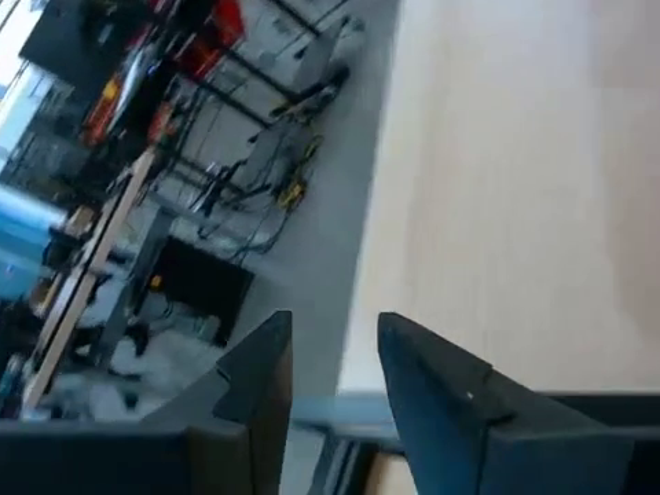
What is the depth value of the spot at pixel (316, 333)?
177cm.
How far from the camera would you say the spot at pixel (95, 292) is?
202cm.
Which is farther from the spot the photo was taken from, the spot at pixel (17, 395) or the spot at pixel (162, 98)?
The spot at pixel (162, 98).
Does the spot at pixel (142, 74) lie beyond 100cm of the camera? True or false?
True.
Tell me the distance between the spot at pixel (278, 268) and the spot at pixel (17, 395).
137cm.
